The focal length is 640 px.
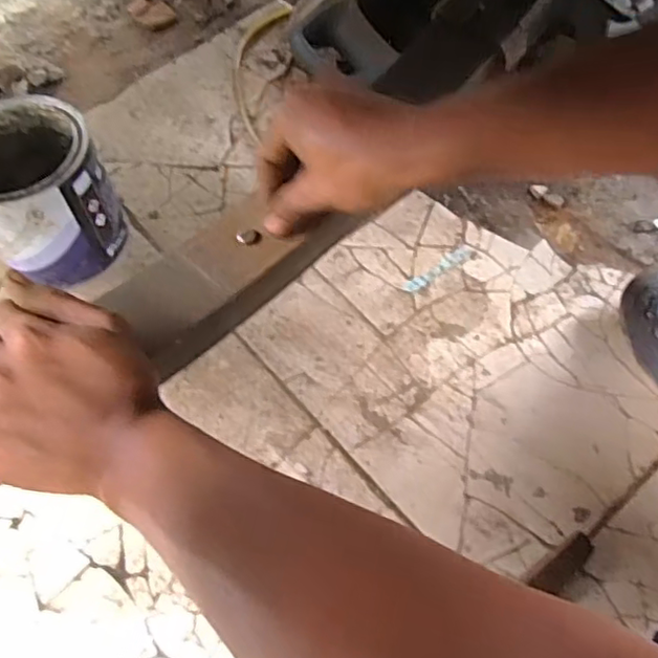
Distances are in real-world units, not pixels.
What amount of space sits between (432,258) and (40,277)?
446 mm

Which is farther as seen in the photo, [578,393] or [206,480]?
[578,393]

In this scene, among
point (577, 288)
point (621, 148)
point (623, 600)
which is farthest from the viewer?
point (577, 288)

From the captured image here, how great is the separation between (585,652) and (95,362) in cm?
26.0

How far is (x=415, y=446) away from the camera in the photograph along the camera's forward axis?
0.636 metres

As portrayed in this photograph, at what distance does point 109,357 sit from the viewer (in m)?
0.342

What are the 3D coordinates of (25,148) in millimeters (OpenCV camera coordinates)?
(-341, -203, 706)

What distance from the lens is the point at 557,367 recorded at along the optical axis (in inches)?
26.42

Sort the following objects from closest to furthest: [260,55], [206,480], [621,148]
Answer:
[206,480] < [621,148] < [260,55]

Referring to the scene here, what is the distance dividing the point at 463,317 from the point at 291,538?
51.0cm

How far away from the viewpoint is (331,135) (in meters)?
0.376

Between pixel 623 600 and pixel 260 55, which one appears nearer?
pixel 623 600

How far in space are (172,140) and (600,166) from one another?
24.18 inches

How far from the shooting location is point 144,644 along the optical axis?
55.4 cm

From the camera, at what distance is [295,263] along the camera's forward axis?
46.5cm

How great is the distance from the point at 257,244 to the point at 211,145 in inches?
16.75

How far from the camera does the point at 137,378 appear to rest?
0.350 metres

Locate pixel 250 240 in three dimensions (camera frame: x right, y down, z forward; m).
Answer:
(-0.056, -0.063, 0.456)

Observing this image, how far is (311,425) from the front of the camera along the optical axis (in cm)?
65.3

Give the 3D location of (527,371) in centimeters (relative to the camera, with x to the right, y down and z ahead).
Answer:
(20.4, 4.3, 67.1)

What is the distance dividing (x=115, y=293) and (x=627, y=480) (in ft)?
1.597

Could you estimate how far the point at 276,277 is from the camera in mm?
458
